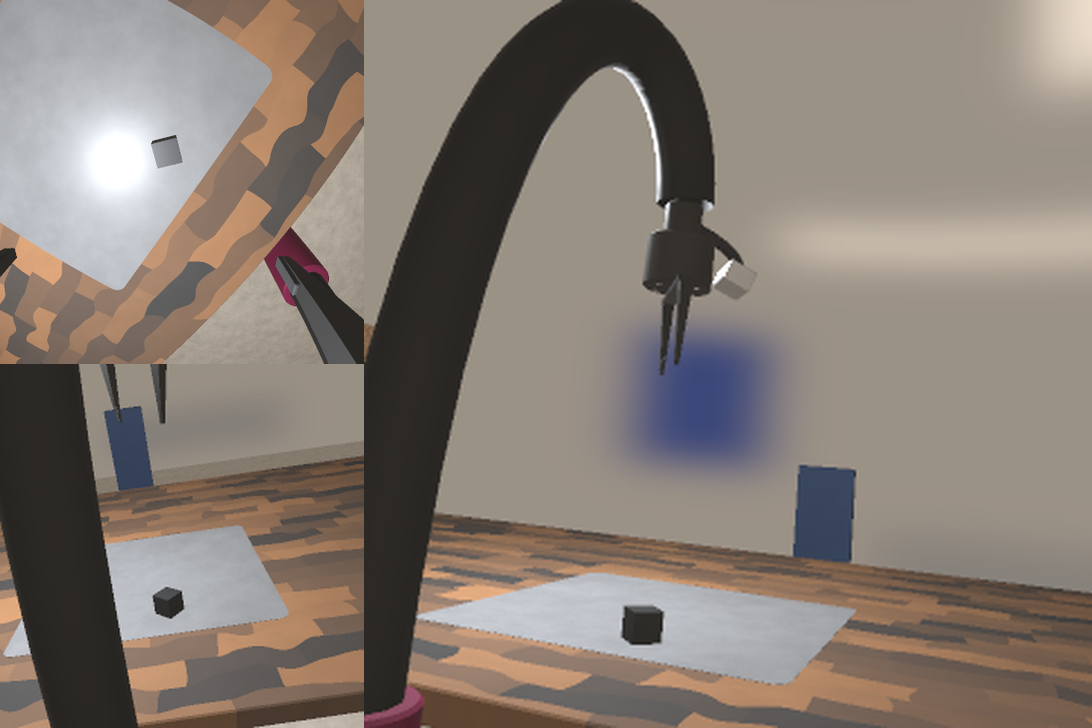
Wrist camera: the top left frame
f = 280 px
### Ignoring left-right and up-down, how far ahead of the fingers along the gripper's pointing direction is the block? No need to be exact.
around 0.25 meters

